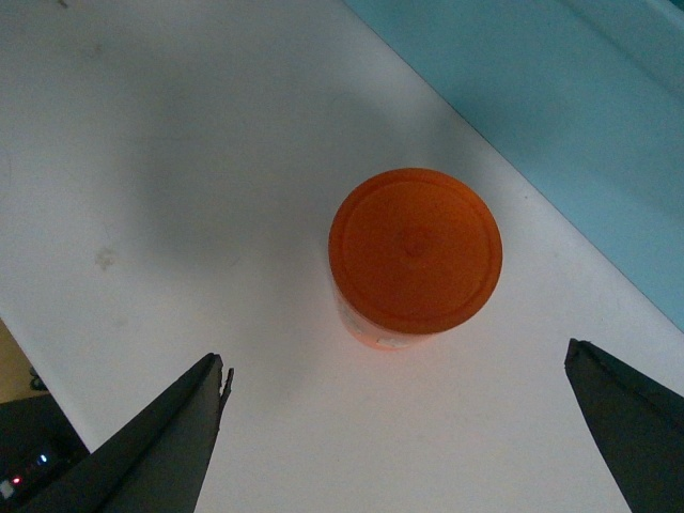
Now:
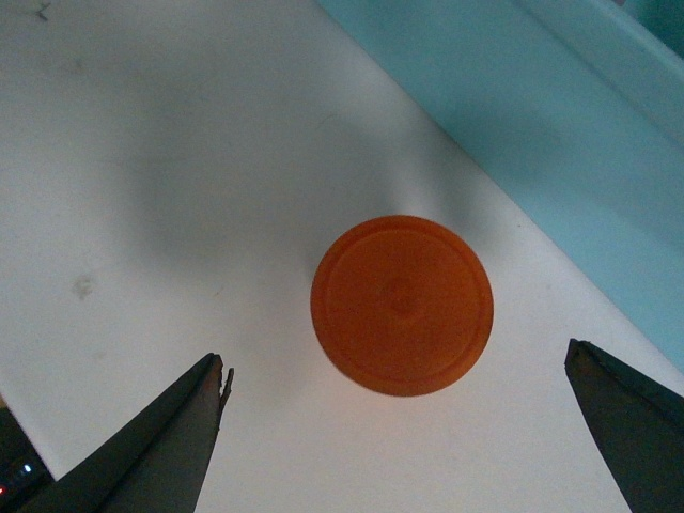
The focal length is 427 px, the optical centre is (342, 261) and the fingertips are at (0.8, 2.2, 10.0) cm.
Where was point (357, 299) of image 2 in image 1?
[373, 244]
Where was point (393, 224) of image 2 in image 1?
[408, 176]
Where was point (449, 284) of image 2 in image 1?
[458, 230]
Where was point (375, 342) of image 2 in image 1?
[391, 284]
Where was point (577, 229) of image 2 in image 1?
[582, 200]
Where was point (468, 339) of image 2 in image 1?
[477, 279]
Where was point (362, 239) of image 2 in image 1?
[378, 190]
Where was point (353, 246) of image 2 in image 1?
[368, 195]
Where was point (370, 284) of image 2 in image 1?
[385, 231]
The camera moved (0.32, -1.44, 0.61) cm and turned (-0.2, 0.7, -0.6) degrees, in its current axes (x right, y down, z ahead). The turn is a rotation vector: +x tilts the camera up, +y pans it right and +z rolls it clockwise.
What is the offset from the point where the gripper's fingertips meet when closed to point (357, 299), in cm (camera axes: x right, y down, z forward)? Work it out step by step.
Match in image 1: (373, 244)
Lens distortion: small
Without the rotation = (373, 244) rotated by (0.2, -0.7, 0.6) degrees = (368, 243)
Disparity in y = 243 - 299 = -56 px
Pixels from centre = 243 - 261 = -18 px
Depth = (focal length · move down - pixels from centre · move ahead) / disparity = (427 · (-1.44) - (-18) · 0.61) / (-56) = (-614.88 - (-10.98)) / (-56) = -603.9 / (-56) = 10.8 cm
Right of the camera = (x - centre x) · depth / focal length = (357 - 342) · 10.8 / 427 = 0.4 cm
Down from the camera = (y - centre y) · depth / focal length = (299 - 261) · 10.8 / 427 = 1.0 cm
Offset = (right, down, depth) - fingertips = (0.4, 1.0, 10.8) - (0.8, 2.2, 10.0) = (-0.4, -1.2, 0.8) cm
Would closing now pinch that exact spot? maybe
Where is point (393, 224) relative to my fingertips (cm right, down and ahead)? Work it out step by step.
Match in image 1: (408, 176)
Lens distortion: small
Without the rotation = (408, 176) rotated by (0.2, -0.7, 0.6) degrees = (404, 175)
Disparity in y = 175 - 224 = -49 px
Pixels from centre = 175 - 261 = -86 px
Depth = (focal length · move down - pixels from centre · move ahead) / disparity = (427 · (-1.44) - (-86) · 0.61) / (-49) = (-614.88 - (-52.46)) / (-49) = -562.42 / (-49) = 11.5 cm
Right of the camera = (x - centre x) · depth / focal length = (393 - 342) · 11.5 / 427 = 1.4 cm
Down from the camera = (y - centre y) · depth / focal length = (224 - 261) · 11.5 / 427 = -1.0 cm
Offset = (right, down, depth) - fingertips = (1.4, -1.0, 11.5) - (0.8, 2.2, 10.0) = (0.6, -3.2, 1.5) cm
Would closing now pinch that exact spot? no
